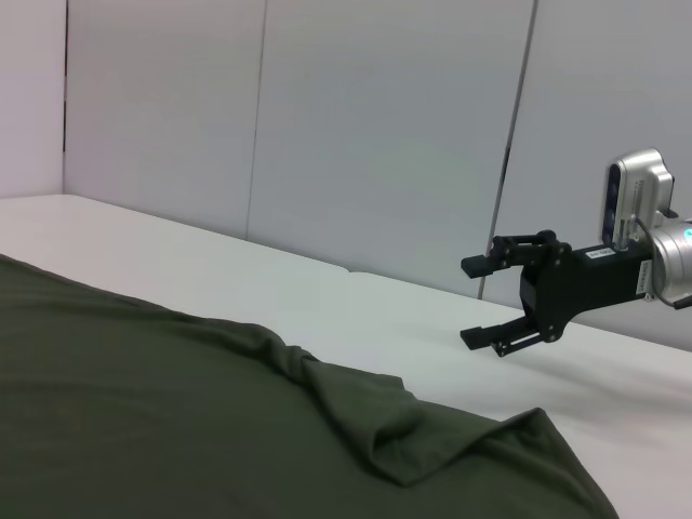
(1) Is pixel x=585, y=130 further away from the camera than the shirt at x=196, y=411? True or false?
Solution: true
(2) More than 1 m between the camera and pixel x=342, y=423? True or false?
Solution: false
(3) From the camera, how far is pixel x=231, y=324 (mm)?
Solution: 649 mm
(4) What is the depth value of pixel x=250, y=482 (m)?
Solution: 0.414 m
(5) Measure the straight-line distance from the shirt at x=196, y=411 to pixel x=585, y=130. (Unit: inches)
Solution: 22.3 in
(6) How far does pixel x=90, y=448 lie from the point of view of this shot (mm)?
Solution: 429 mm
